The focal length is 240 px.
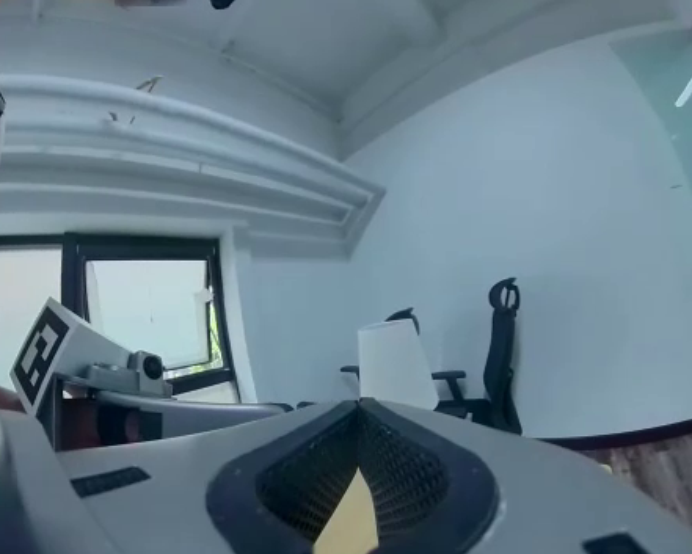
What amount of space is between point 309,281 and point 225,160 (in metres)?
1.00

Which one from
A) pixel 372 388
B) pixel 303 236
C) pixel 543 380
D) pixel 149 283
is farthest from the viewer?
pixel 303 236

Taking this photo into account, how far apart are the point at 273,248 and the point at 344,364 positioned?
1044mm

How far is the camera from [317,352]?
1683mm

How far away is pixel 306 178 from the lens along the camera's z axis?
4.935 ft

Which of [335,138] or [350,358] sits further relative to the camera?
[335,138]

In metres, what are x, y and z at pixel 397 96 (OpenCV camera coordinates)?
(0.437, -1.592, 1.773)

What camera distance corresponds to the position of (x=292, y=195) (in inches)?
66.20

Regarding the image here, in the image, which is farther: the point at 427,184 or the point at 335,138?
the point at 335,138

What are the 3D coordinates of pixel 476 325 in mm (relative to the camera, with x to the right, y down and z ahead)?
(820, 305, 1351)

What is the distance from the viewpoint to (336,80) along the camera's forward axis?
200.5 centimetres

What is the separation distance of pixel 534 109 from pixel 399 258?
1.37m

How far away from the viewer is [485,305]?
1.31 meters

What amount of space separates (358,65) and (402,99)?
0.65 m

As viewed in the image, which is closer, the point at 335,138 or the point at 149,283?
the point at 149,283

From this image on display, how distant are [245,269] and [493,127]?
1.81 m

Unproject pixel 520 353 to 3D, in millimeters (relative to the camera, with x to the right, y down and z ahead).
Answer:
(1025, 451, 1155)

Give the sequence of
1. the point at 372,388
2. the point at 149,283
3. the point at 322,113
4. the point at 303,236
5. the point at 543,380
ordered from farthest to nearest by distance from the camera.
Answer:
the point at 322,113, the point at 303,236, the point at 149,283, the point at 543,380, the point at 372,388

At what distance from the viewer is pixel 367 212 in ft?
6.39

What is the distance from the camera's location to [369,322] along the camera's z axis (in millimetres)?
1946

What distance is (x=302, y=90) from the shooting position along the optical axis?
2.02m

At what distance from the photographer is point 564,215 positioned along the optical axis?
99.1 centimetres

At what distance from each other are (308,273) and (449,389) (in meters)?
1.30
